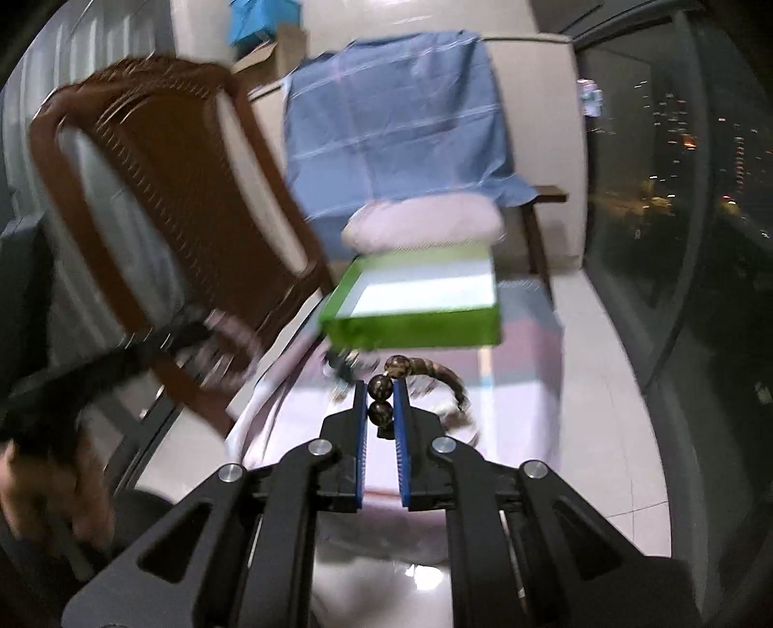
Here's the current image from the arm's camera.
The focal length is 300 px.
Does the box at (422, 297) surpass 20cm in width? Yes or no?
yes
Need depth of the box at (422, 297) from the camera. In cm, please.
Maybe 57cm.
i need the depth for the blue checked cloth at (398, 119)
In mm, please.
The depth is 1002mm.
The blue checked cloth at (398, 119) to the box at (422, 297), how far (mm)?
Roughly 863mm.
